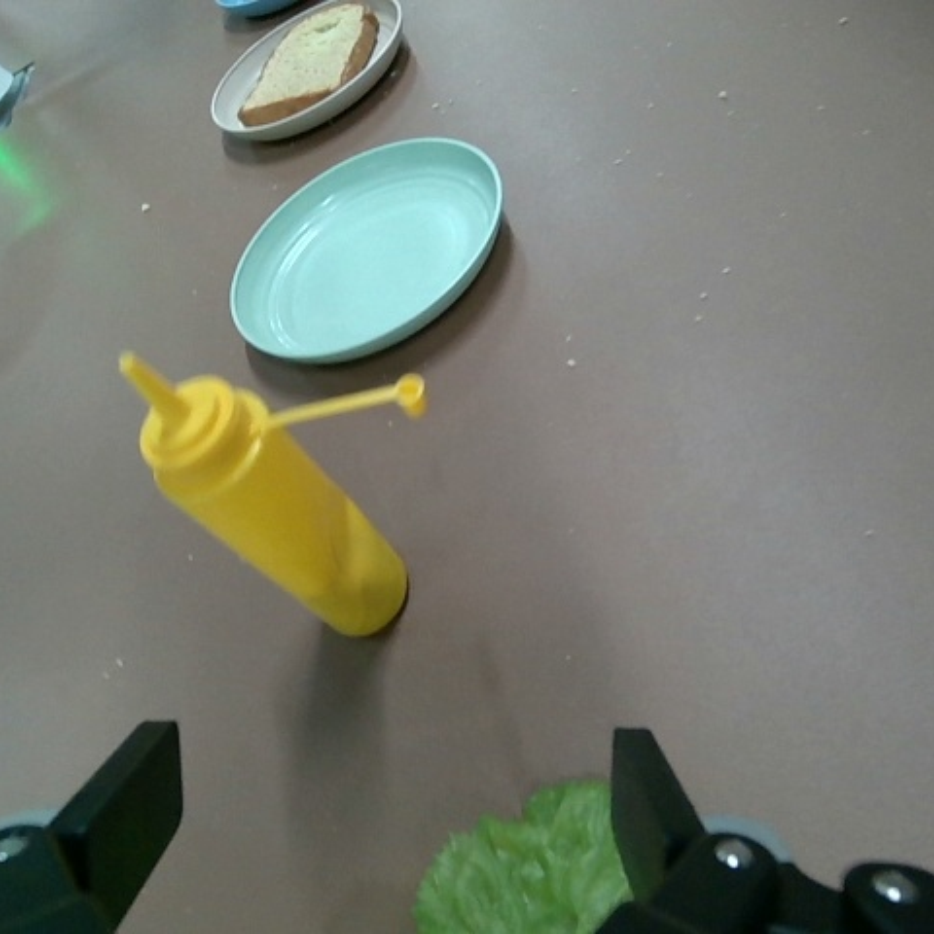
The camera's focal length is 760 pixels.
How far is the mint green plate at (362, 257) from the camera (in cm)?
49.2
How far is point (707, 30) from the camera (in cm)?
52.3
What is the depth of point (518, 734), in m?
0.306
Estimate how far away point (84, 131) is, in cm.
86.7
